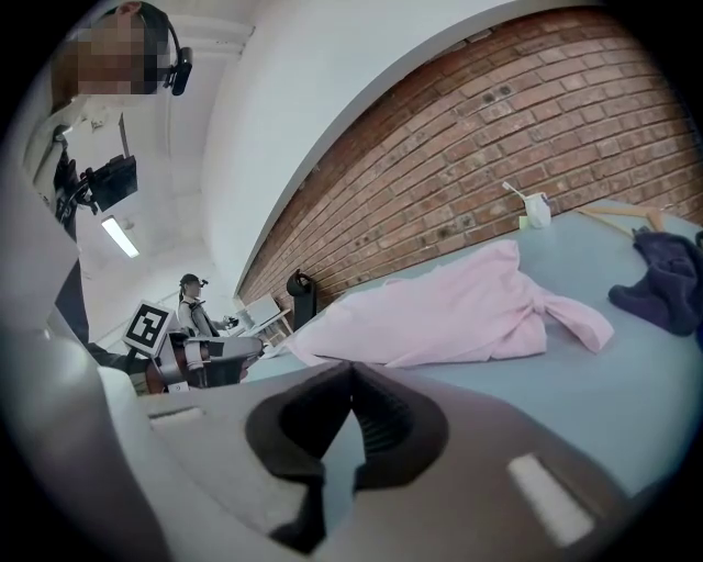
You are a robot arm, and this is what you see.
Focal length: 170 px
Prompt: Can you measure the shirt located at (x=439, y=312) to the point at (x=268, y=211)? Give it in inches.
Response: ~44.1 inches

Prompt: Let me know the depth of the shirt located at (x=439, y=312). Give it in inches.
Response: ~10.0 inches

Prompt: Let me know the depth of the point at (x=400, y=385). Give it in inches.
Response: ~2.8 inches

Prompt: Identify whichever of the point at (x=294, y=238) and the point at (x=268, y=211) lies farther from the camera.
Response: The point at (x=294, y=238)

